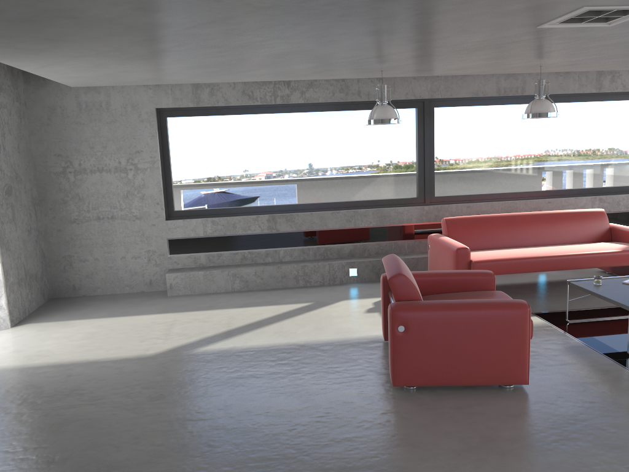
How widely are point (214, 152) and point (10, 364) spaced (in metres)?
3.65

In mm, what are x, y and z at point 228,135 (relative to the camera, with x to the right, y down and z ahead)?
(-1180, -1374, 7451)

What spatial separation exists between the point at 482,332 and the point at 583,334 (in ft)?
5.87

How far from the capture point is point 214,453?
3.42m

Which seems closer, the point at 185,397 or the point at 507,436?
the point at 507,436

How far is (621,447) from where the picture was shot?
10.8 feet

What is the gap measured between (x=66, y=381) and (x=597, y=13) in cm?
492

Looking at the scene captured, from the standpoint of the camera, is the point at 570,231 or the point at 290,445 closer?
the point at 290,445

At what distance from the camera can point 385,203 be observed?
7792mm

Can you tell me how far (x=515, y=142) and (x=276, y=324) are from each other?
14.9ft

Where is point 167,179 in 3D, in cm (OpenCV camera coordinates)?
(-200, -76, 740)

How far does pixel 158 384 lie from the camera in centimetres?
448

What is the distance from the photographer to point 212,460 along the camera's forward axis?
3.35 meters

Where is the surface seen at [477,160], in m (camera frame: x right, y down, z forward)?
(2.37, -1.09, 7.90)

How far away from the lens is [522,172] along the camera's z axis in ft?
26.3

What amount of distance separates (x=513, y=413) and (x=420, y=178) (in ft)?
14.9

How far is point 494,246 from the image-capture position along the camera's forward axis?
7019mm

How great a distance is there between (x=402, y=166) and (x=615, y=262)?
2968 millimetres

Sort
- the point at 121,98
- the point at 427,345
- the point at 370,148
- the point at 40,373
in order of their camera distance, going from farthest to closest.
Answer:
the point at 370,148
the point at 121,98
the point at 40,373
the point at 427,345

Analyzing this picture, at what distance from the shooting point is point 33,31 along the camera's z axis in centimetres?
334

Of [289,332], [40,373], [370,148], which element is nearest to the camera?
[40,373]

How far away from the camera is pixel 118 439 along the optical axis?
3.64m

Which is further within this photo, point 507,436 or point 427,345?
point 427,345
